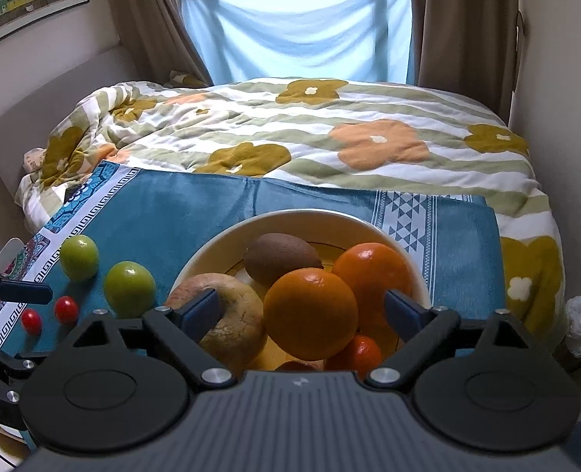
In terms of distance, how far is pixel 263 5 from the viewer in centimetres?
117.7

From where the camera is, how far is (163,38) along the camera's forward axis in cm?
134.2

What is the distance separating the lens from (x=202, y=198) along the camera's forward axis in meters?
0.36

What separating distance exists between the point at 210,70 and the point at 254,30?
412 millimetres

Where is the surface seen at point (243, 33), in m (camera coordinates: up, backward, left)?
(1.155, -1.328, 0.279)

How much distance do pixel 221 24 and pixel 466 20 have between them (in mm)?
1321

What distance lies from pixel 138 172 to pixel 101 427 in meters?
0.50

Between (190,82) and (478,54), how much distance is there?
1617mm

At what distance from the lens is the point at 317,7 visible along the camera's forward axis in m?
1.13

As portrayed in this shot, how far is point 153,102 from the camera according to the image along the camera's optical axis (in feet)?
3.94

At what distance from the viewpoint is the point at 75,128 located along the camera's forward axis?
2.868 feet

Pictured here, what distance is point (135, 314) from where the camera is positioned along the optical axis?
23.1 cm

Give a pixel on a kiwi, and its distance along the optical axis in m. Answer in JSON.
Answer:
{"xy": [282, 256], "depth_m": 0.229}

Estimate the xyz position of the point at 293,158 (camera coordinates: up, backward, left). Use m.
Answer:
(0.206, -0.748, -0.007)

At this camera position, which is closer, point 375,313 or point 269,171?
point 375,313

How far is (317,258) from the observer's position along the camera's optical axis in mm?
233

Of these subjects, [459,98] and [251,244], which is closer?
[251,244]

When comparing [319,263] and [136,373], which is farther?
[319,263]
